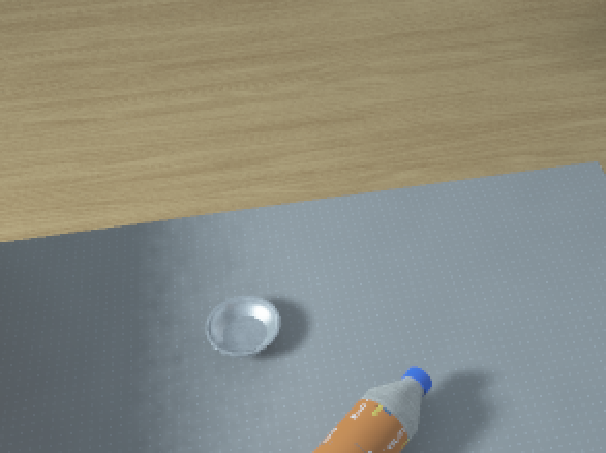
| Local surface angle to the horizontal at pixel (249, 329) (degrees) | 0° |
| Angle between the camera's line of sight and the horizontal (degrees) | 45° |
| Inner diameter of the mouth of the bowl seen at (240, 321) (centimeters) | 8 cm |
